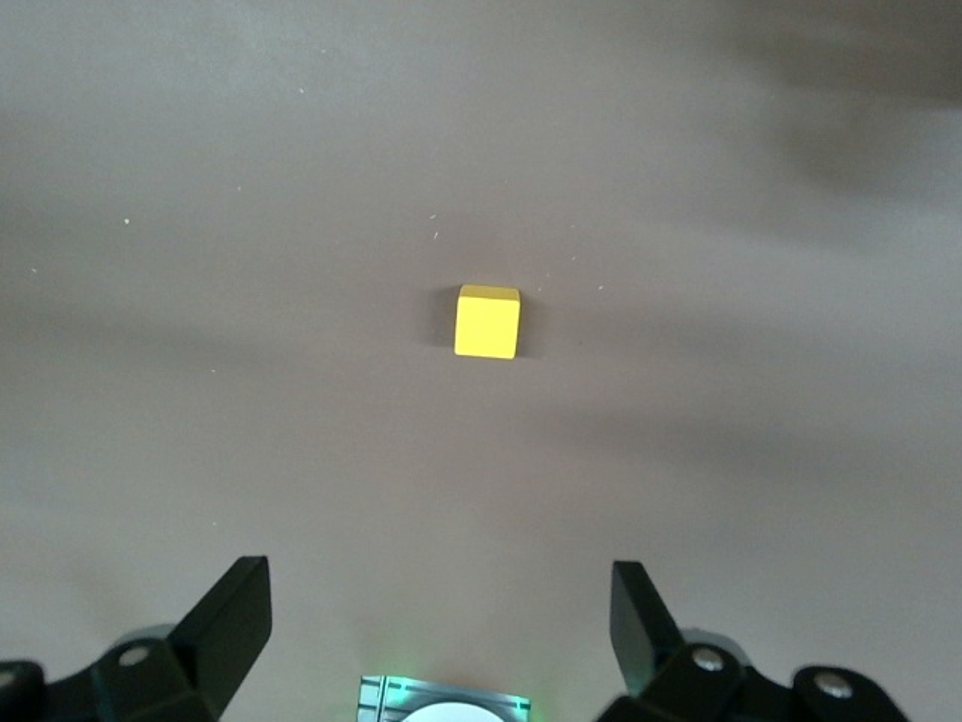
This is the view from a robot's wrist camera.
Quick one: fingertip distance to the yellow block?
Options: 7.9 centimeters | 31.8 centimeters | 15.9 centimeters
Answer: 31.8 centimeters
